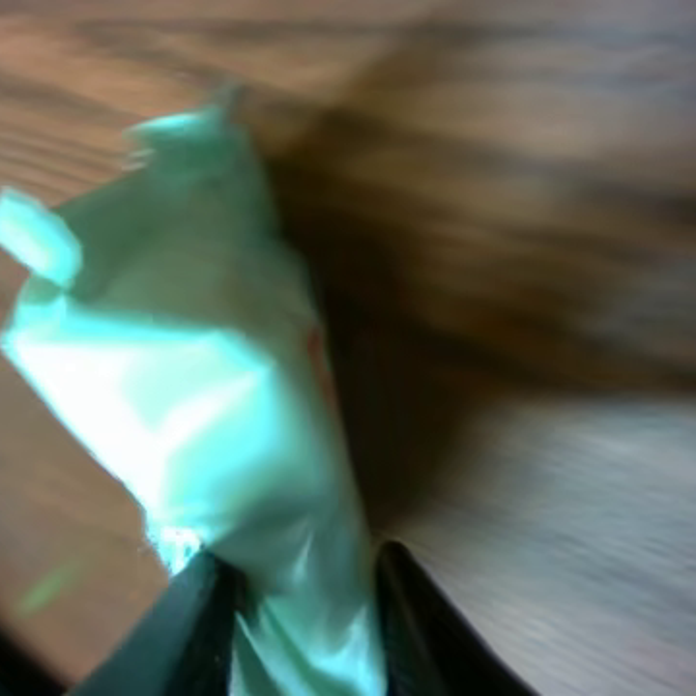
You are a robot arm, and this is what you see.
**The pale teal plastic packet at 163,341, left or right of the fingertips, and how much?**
1.8 centimeters left

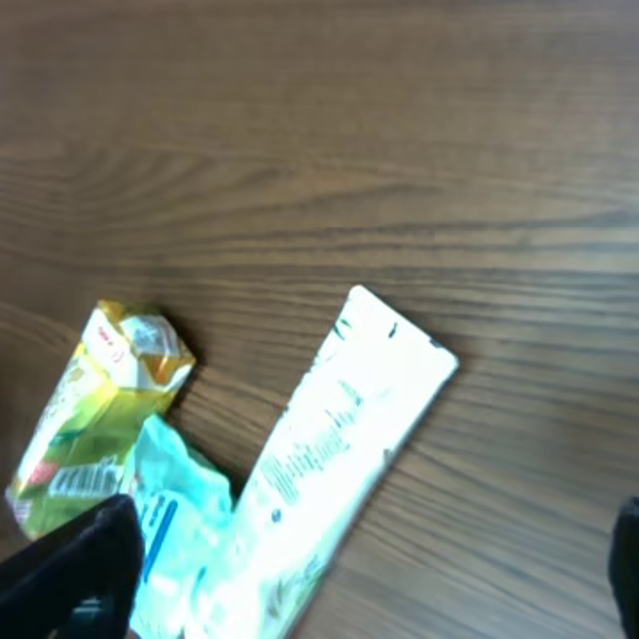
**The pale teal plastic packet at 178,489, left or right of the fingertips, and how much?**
10.4 centimeters left

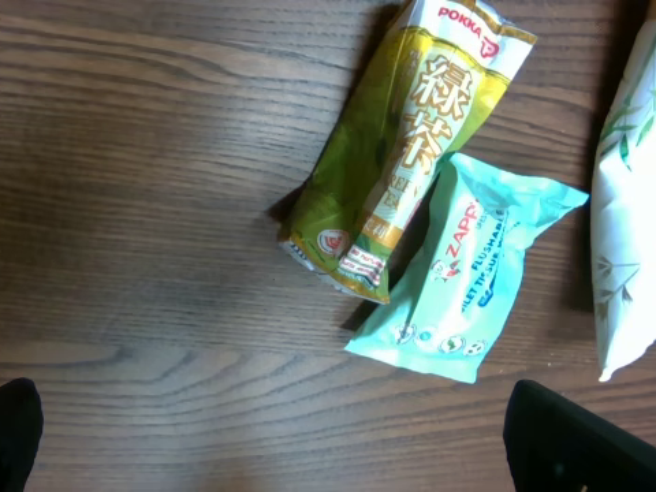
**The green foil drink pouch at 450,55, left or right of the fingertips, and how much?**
7.3 centimeters right

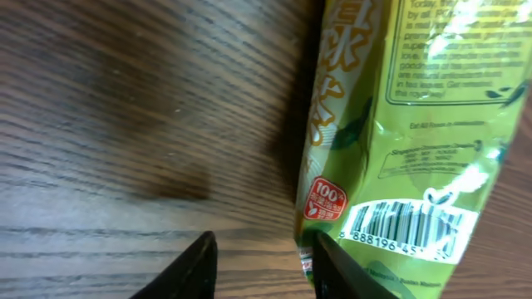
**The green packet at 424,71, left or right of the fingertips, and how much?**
5.0 centimeters right

